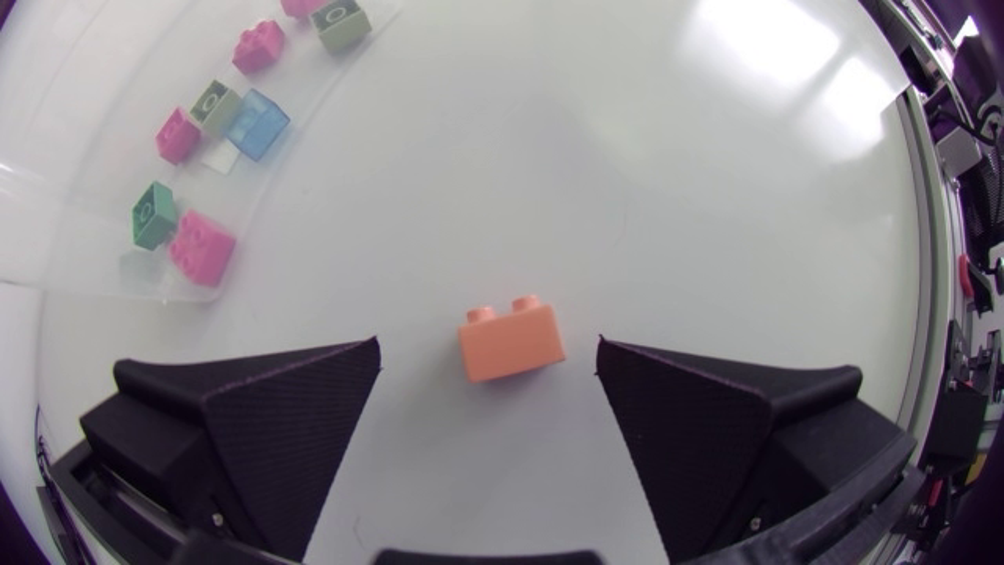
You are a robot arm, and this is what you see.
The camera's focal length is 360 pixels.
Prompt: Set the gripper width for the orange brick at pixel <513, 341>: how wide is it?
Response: ~19 mm

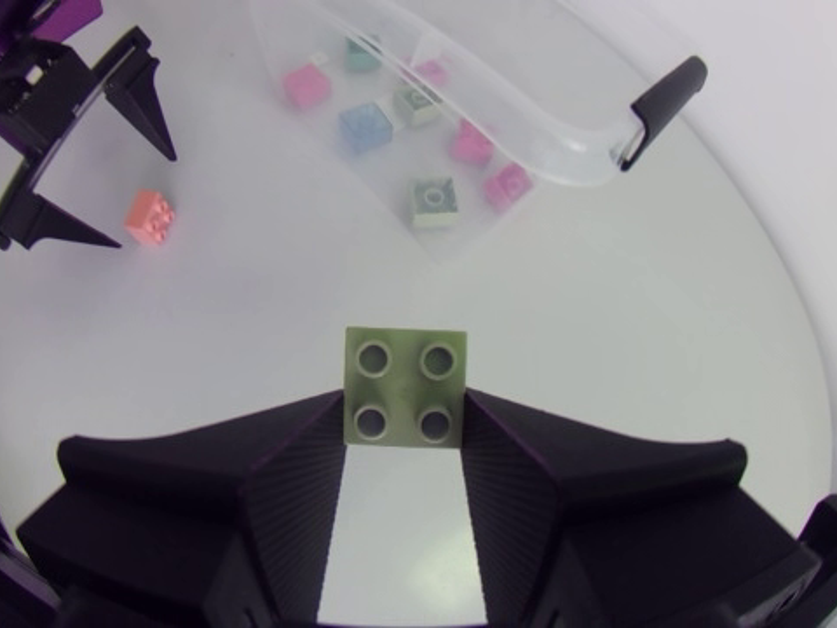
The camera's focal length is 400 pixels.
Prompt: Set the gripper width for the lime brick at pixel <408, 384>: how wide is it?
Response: ~31 mm

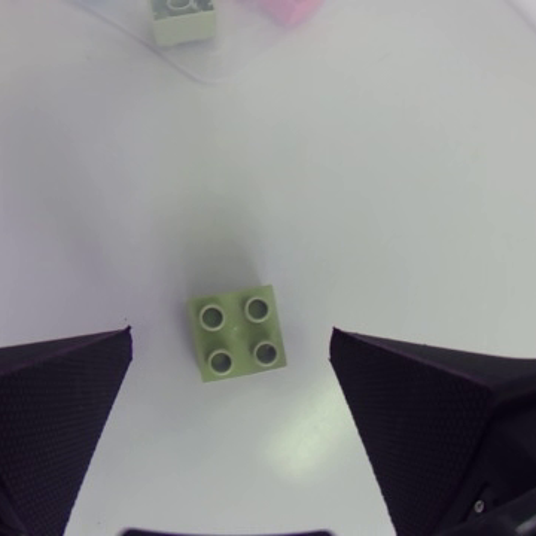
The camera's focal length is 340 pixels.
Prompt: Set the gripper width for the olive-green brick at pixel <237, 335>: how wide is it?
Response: ~31 mm

